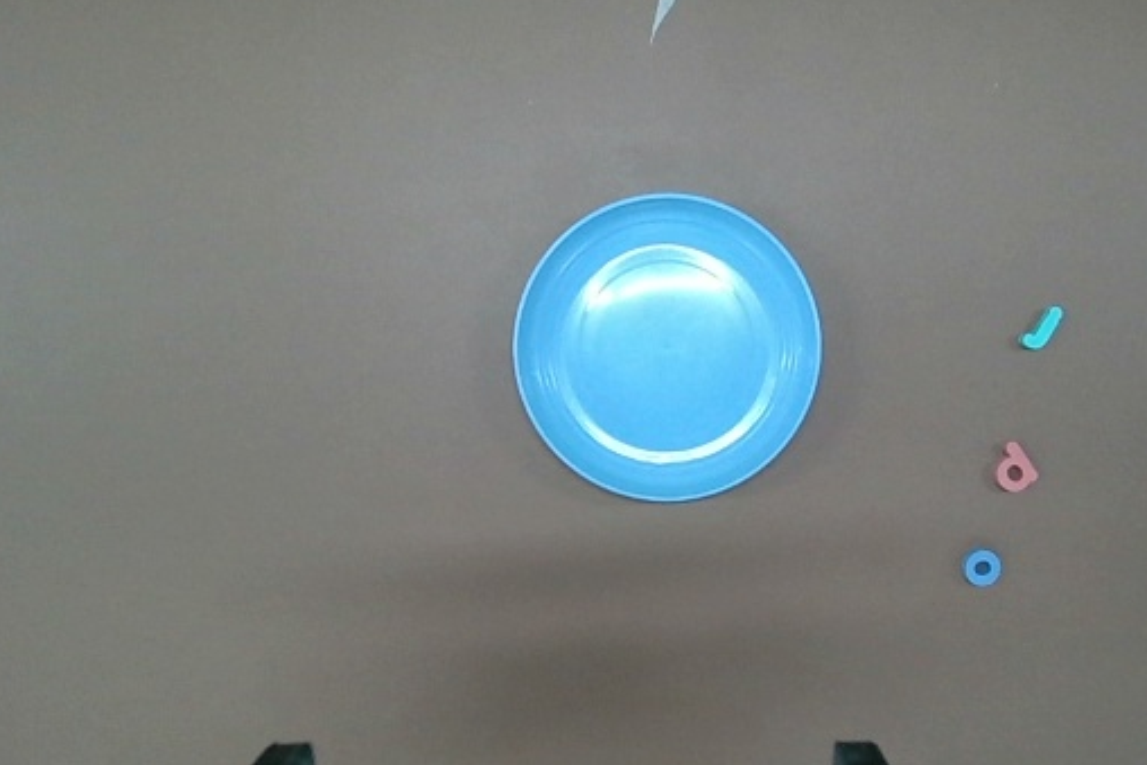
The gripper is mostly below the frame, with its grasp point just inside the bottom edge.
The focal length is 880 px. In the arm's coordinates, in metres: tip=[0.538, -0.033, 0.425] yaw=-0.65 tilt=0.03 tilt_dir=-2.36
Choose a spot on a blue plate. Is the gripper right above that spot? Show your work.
Blue plate: pixel (667, 326)
Spot straight below the gripper: (620, 447)
Gap right in the image ≈ 0.032 m
Gap up in the image ≈ 0.080 m
Image right, in the arm's axes = (cos(yaw), sin(yaw)) = (cos(-0.65), sin(-0.65)) = (0.796, -0.605)
Image up, in the arm's axes = (-sin(yaw), cos(yaw)) = (0.605, 0.796)
Move = gap right × image right + gap up × image up = 0.032 × (0.796, -0.605) + 0.080 × (0.605, 0.796) = (0.074, 0.044) m
Goal = tip + move = (0.538, -0.033) + (0.074, 0.044) = (0.612, 0.011) m
Distance to move = √(0.074² + 0.044²) = 0.086 m
Lined up (within 0.02 m)? 0.086 ≥ 0.02, so no
